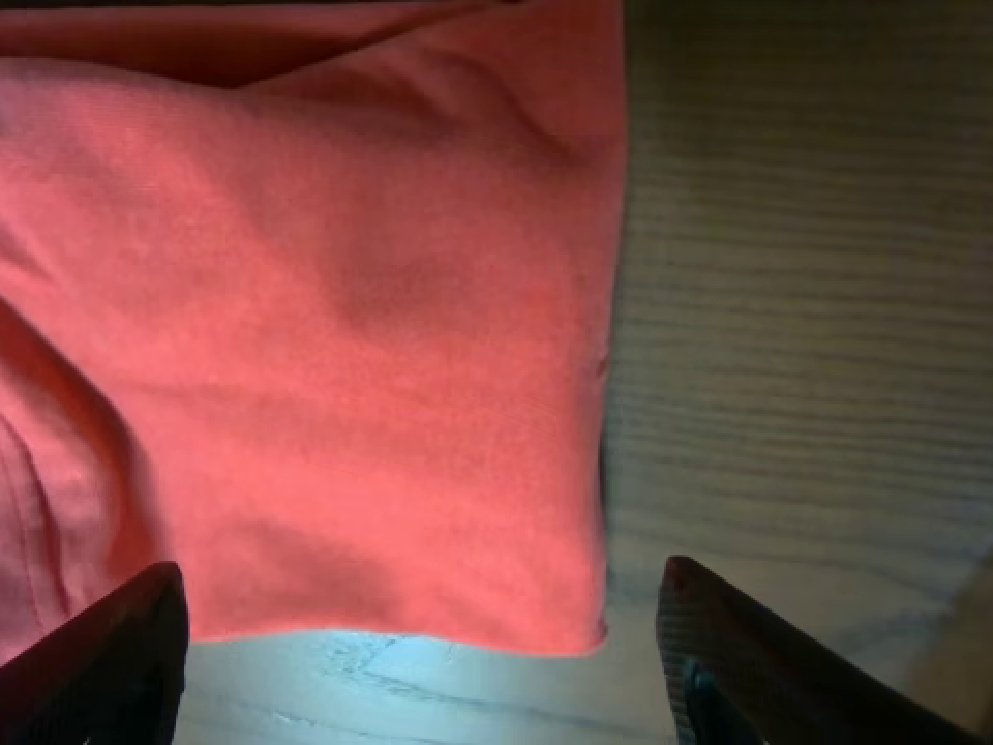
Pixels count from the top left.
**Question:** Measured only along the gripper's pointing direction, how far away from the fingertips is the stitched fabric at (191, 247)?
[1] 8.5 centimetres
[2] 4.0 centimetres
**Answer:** 1

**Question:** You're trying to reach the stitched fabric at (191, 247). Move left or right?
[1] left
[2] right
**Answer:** 1

